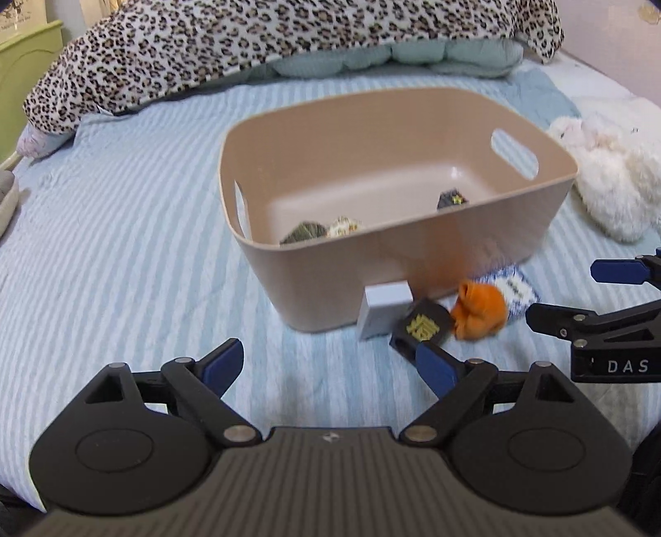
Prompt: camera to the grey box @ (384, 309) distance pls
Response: ~8.0 inches

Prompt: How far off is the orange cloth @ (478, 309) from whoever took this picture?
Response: ~8.0 inches

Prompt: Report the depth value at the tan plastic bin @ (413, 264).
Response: ~7.8 inches

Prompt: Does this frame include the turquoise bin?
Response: Nope

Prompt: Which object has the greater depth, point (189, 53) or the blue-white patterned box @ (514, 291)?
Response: Point (189, 53)

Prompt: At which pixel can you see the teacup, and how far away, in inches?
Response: This photo doesn't show any teacup.

